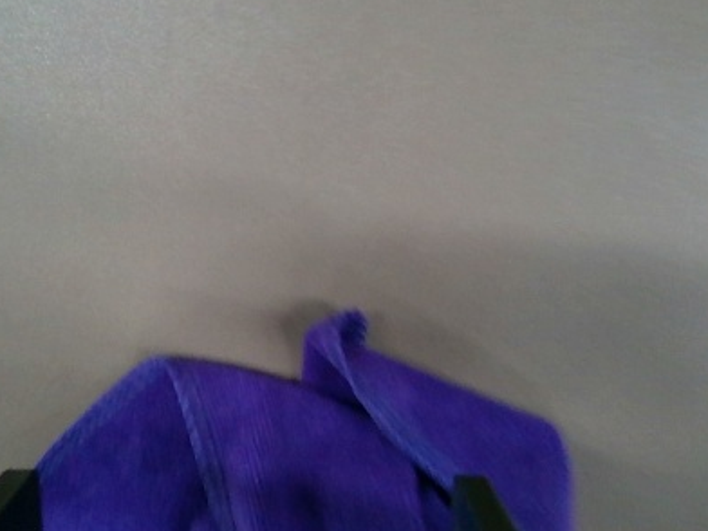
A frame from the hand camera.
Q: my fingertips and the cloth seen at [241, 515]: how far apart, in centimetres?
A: 1.3cm.
